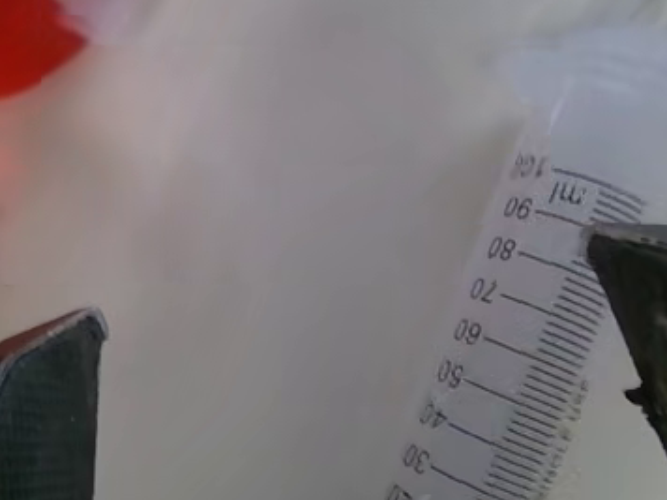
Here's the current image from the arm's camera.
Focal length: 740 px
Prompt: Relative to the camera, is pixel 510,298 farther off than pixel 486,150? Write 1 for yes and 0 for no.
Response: 0

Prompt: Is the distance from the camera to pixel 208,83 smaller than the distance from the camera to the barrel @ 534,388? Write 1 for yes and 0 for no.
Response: 0

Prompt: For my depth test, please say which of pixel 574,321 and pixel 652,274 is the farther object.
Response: Pixel 574,321

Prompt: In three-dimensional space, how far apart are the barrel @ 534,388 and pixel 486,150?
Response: About 5.5 cm

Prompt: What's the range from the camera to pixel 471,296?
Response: About 14.8 cm

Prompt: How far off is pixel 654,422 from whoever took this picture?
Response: About 8.8 cm

